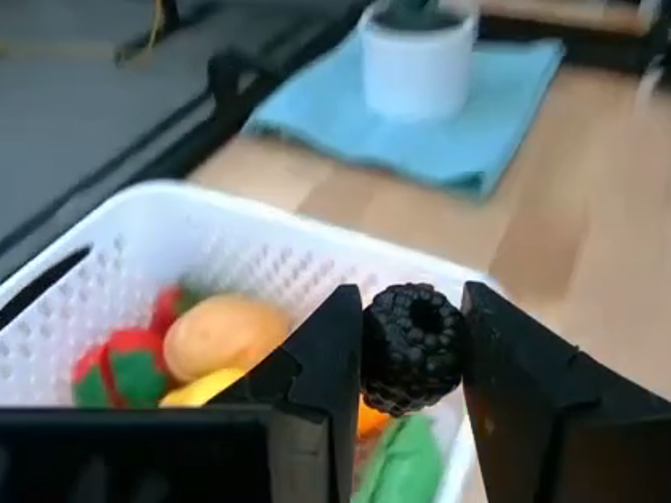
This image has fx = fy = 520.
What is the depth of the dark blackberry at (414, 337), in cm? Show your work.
Real size ~ 2.4 cm
Opposite edges: (412, 411), (416, 283)
Apparent size = sqrt((416 - 412)**2 + (411 - 283)**2) = 128 px
Distance = focal length * real size / apparent size = 520 * 2.4 / 128 = 9.8 cm
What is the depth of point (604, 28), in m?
0.520
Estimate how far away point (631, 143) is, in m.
0.404
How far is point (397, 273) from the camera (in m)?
0.217
